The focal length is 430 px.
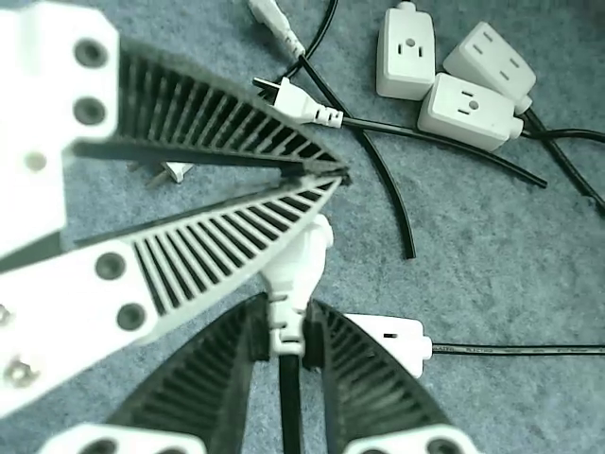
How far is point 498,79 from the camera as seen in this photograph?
0.243 metres

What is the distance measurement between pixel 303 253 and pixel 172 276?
0.040 meters

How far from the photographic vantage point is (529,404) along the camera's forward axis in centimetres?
22.1

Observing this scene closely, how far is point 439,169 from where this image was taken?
24.6cm

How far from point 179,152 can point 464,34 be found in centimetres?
24.4

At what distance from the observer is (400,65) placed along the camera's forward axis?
234mm

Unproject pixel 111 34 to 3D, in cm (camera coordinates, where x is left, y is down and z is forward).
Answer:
(3.7, -3.6, 7.8)

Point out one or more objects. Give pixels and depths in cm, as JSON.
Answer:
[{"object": "white two-prong plug", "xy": [300, 249], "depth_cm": 11.9}]

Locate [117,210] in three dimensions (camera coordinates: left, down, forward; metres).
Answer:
(0.096, -0.009, 0.210)

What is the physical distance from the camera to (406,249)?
0.229m

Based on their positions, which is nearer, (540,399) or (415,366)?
(415,366)

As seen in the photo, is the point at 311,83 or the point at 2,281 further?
the point at 311,83

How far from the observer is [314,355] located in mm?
109

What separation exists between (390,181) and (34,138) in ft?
0.616

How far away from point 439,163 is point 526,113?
6.6 cm

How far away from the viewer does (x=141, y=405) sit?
7.7 centimetres

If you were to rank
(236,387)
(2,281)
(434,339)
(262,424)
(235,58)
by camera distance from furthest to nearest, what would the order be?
(235,58) → (434,339) → (262,424) → (236,387) → (2,281)

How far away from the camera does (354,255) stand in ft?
0.743
